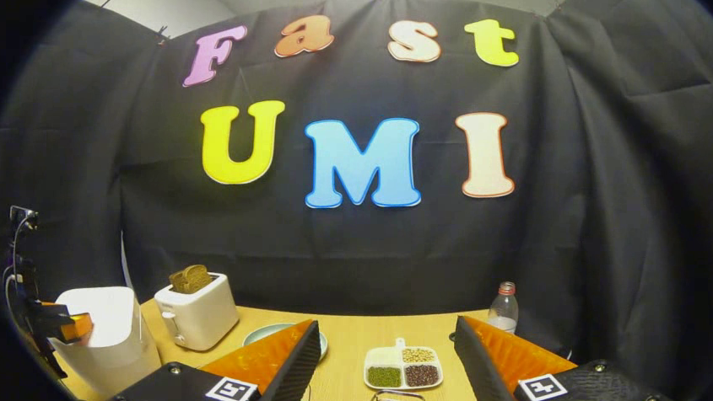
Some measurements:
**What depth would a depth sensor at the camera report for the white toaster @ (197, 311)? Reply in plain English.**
Close to 499 mm.

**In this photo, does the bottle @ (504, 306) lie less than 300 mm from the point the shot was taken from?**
No

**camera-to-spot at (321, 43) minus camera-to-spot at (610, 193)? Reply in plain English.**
Estimated 339 mm.

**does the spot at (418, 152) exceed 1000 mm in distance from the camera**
No

